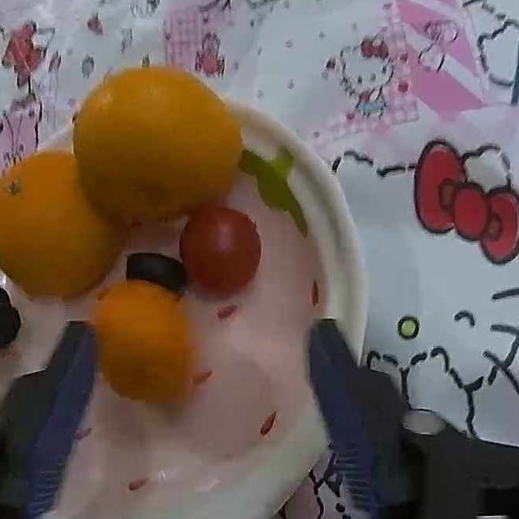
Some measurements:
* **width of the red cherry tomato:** 0.031m
